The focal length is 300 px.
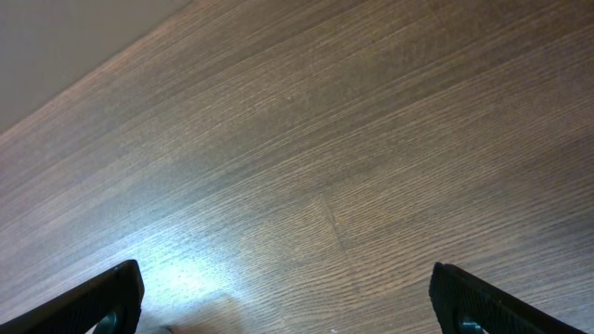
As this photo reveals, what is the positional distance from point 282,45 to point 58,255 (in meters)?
0.366

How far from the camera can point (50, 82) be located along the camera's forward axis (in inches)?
15.39

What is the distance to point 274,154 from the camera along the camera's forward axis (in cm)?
30.6

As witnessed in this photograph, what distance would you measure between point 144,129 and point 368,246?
0.940 ft

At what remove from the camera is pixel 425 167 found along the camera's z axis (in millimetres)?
263

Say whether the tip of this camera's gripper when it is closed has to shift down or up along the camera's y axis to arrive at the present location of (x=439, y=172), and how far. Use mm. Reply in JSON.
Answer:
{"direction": "up", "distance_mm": 30}

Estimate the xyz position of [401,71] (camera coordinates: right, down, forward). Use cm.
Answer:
(10.2, -8.9, 28.4)

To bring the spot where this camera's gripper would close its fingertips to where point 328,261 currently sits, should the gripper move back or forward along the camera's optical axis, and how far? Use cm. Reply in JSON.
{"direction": "forward", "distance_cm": 17.7}

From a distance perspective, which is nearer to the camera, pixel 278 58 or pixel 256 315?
pixel 256 315

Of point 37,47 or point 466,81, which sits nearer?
point 466,81

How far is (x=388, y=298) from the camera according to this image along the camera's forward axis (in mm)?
252

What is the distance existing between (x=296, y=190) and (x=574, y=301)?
0.227 m

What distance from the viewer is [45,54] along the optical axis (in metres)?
0.354

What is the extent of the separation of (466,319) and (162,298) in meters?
0.312

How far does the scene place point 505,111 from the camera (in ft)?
0.829

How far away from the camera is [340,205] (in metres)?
0.278

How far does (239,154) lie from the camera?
31.7 centimetres

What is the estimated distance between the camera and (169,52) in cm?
37.0

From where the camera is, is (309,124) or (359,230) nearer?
(359,230)

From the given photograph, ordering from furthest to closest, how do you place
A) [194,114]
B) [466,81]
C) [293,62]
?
[194,114]
[293,62]
[466,81]

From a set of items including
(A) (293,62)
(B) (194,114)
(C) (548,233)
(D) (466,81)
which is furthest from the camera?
(B) (194,114)

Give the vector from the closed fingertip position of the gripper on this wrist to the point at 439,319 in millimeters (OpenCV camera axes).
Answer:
(45, 12, -4)

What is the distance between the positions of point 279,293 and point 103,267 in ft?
0.701

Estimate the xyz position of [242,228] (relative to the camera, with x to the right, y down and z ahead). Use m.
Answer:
(-0.051, 0.063, 0.301)

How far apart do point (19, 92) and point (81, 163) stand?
124mm

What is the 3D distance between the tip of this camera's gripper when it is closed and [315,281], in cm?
19.1

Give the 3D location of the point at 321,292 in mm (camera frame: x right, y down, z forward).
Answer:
(24, 113, 268)
